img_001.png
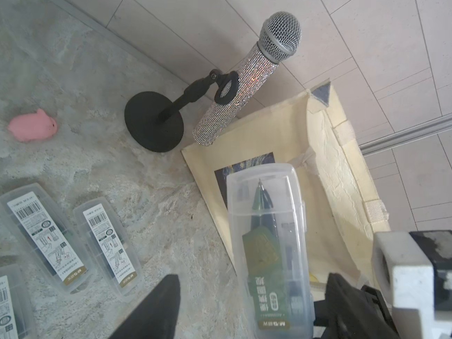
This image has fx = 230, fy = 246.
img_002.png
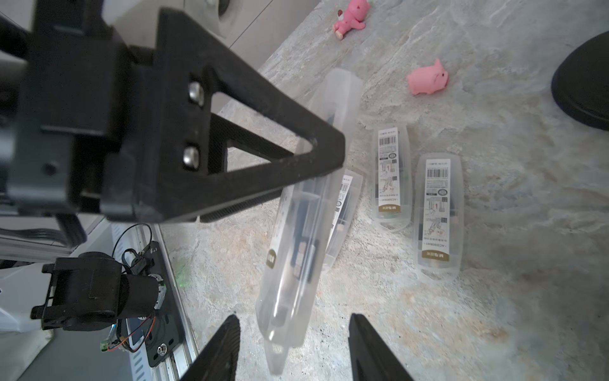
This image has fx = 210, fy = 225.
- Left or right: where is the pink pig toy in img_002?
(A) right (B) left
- A
